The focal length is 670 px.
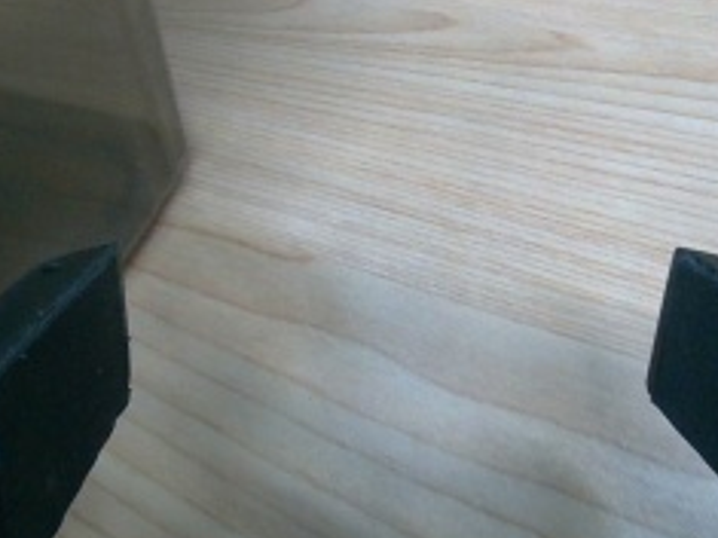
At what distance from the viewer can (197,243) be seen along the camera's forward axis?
0.158 meters

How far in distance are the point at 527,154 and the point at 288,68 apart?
7.5 centimetres

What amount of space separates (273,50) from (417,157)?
0.211 feet

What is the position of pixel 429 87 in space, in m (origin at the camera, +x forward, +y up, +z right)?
(0.183, 0.050, 0.019)

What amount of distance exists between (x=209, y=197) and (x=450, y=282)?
6.5cm

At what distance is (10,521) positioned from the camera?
0.206 ft

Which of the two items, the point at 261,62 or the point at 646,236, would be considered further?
the point at 261,62

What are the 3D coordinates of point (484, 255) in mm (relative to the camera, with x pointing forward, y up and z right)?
(149, 3, 28)

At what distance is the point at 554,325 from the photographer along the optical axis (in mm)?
137

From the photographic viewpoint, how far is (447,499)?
4.69 inches

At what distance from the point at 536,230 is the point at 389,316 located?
0.129 feet

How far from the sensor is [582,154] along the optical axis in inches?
6.43

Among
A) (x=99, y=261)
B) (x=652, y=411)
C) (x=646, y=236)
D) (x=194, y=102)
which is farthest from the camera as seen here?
(x=194, y=102)

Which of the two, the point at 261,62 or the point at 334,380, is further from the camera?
the point at 261,62

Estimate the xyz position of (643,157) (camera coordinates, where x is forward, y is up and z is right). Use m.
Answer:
(0.161, 0.027, 0.067)

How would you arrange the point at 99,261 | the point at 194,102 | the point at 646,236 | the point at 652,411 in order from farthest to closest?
the point at 194,102 → the point at 646,236 → the point at 652,411 → the point at 99,261

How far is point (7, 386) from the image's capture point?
0.063 metres

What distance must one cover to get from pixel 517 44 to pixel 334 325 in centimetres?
10.3

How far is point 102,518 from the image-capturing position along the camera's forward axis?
0.122m

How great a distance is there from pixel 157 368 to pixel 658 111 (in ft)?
0.446

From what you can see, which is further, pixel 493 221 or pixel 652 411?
pixel 493 221

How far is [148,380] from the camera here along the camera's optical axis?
13.8 cm

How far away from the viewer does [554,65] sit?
18.3cm
